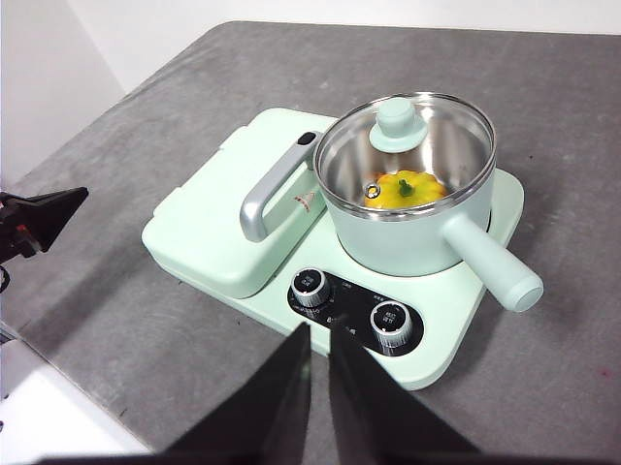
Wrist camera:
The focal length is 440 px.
physical length of the lid at pixel 399,121: 6.1 in
camera-to-pumpkin at pixel 407,190 distance: 15.7 in
est. distance the steamer at pixel 408,243 to the lid at pixel 399,121: 4.0 in
